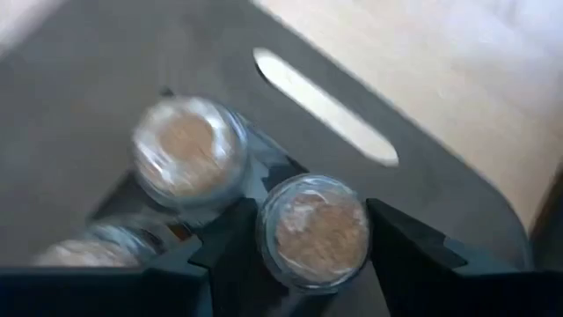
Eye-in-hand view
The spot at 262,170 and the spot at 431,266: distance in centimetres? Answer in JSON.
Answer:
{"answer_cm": 10}
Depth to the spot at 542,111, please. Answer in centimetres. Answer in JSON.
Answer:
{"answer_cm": 17}
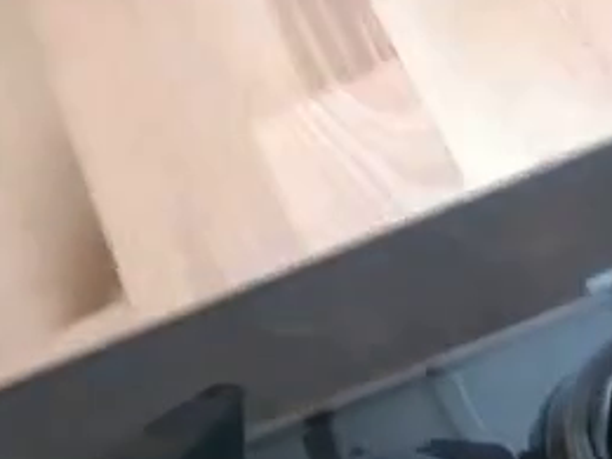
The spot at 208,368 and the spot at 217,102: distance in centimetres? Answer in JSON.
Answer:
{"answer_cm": 8}
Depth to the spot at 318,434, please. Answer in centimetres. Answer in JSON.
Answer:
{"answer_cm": 18}
